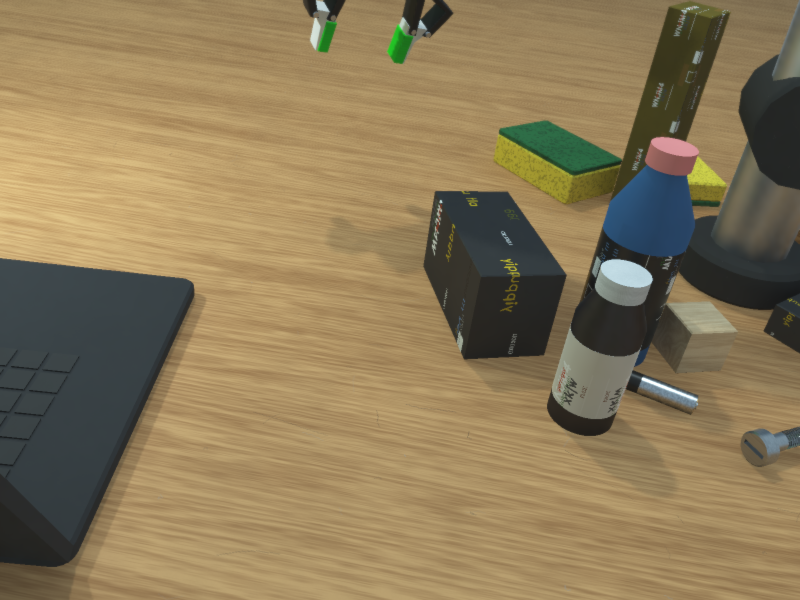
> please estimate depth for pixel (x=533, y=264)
51.3 cm
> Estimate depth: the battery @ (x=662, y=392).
51.1 cm
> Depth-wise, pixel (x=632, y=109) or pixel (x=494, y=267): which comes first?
pixel (x=494, y=267)
